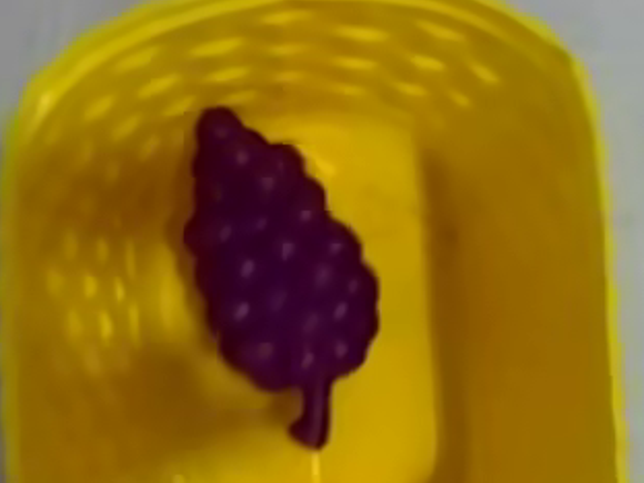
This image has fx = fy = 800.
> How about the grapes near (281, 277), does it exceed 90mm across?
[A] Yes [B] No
[B] No
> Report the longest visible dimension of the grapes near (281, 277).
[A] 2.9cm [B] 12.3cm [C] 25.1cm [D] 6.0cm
[B] 12.3cm
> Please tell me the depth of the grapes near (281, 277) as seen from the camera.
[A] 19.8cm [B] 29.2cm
[B] 29.2cm
